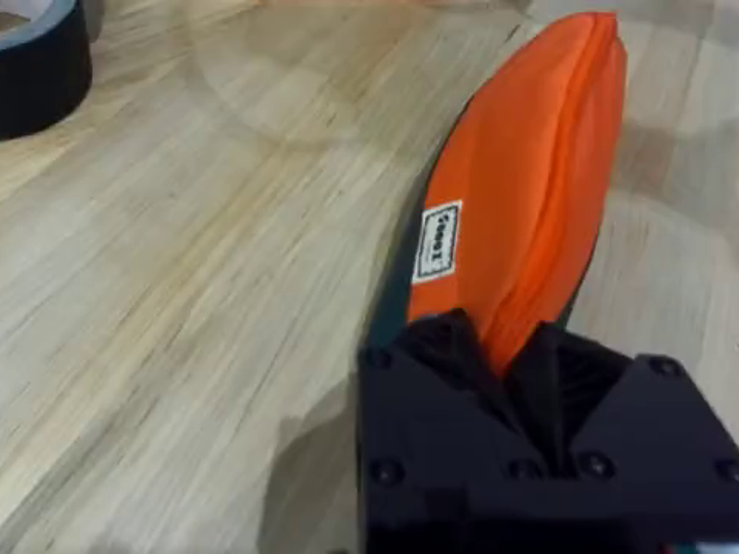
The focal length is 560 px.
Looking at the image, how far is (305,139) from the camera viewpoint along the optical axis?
0.977 ft

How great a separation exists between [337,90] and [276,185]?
0.270 ft

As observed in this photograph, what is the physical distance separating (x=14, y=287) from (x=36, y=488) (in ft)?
0.26

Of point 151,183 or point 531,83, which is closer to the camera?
point 531,83

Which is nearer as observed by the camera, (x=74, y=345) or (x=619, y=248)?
(x=74, y=345)

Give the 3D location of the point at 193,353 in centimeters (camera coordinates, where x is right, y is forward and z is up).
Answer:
(-7.2, 22.5, -3.1)

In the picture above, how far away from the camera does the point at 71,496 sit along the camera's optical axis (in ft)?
0.62

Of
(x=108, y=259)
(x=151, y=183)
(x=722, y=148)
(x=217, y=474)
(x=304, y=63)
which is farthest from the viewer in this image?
(x=722, y=148)

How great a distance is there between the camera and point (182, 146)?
272 mm

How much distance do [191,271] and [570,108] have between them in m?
0.16

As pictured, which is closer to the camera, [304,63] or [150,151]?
[150,151]

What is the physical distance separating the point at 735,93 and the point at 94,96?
18.35 inches

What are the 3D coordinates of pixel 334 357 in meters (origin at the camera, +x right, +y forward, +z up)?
(-0.015, 0.243, -0.035)

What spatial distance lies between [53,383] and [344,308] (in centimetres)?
12.1

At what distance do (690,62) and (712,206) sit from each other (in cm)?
15.4

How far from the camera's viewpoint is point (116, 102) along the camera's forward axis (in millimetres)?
273

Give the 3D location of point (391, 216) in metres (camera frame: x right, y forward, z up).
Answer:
(0.011, 0.291, 0.031)

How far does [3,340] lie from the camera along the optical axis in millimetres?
205

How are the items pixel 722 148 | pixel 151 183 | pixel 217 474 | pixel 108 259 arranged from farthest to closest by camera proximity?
pixel 722 148 > pixel 151 183 > pixel 108 259 > pixel 217 474

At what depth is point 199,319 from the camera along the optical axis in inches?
9.15

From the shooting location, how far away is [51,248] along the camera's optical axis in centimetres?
22.8

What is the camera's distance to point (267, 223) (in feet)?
0.87

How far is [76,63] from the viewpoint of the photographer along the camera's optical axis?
0.820ft
